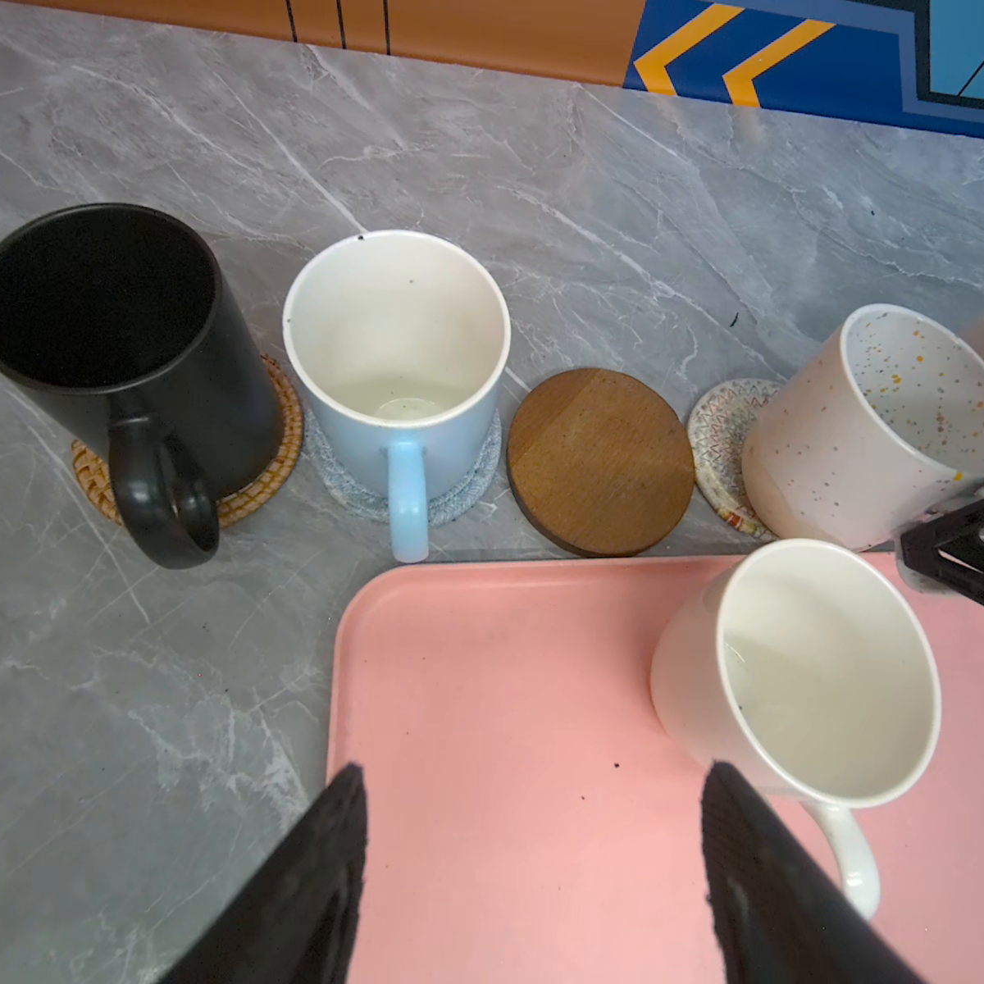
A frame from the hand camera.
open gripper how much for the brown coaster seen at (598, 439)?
107 mm
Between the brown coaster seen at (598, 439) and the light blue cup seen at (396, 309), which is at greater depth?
the brown coaster
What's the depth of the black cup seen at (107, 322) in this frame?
244 mm
